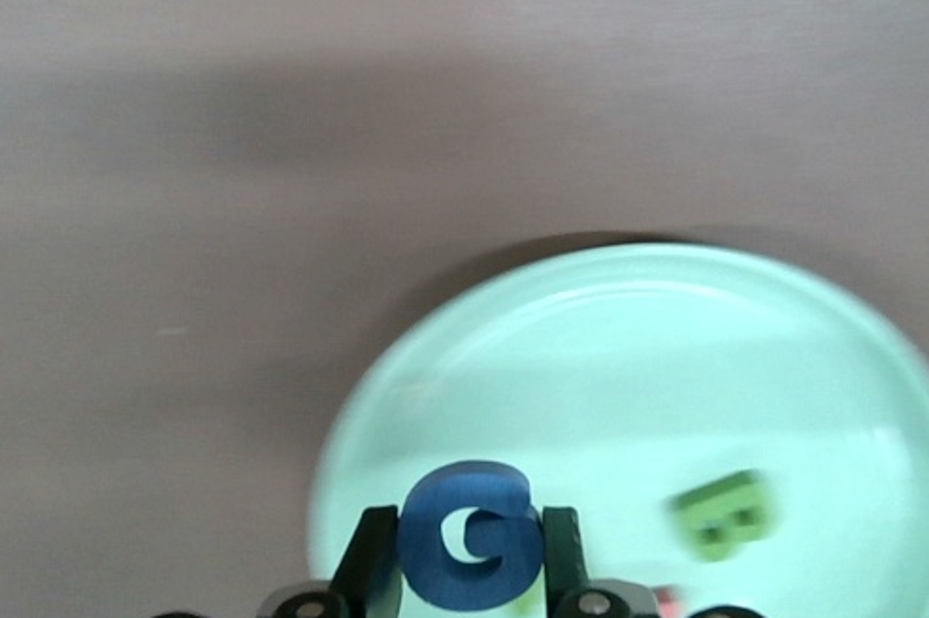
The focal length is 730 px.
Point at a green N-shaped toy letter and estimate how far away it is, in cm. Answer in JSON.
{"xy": [724, 513], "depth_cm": 23.9}
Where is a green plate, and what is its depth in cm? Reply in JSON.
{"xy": [669, 389], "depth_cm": 23.2}
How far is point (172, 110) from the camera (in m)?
0.214
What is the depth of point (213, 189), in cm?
22.1
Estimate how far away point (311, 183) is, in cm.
22.0
